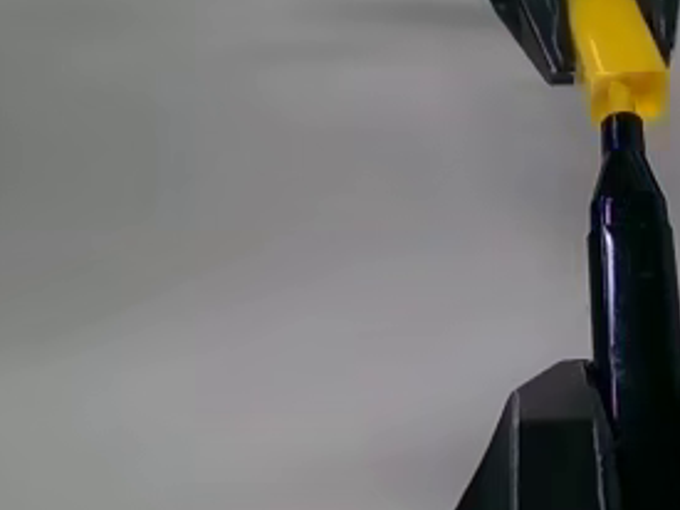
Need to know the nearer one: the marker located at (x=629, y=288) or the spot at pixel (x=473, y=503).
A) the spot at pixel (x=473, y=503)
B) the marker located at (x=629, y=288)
A)
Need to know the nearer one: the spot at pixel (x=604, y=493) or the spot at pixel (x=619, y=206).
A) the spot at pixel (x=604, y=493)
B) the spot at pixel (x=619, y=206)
A)
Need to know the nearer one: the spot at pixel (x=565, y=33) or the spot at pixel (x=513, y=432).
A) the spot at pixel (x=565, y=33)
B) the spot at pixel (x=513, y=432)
B)
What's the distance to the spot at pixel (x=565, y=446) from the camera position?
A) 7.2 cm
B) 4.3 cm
A)
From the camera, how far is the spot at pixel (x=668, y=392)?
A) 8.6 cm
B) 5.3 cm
A)
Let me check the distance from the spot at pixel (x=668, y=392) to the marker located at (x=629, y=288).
1.2 cm
